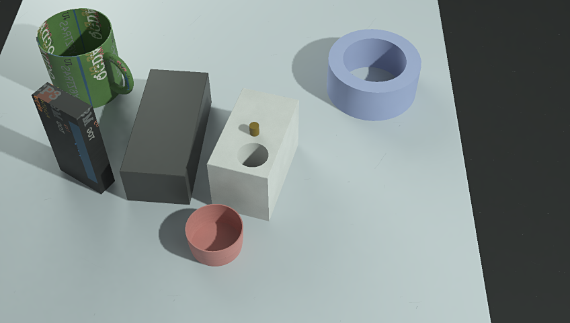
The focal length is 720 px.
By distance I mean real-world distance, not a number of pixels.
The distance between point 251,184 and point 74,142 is 0.187 metres.
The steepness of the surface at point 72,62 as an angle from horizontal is 90 deg.
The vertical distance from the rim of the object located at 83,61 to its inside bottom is 0.084 metres.
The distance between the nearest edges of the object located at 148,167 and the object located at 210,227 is 0.030 metres.
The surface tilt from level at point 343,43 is 0 deg.
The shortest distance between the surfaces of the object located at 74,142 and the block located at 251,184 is 0.117 metres.
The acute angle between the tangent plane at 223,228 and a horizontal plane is 0 deg.
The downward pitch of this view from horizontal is 51 deg.
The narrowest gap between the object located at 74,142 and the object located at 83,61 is 0.074 metres.
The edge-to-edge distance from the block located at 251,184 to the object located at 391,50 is 0.075 metres.
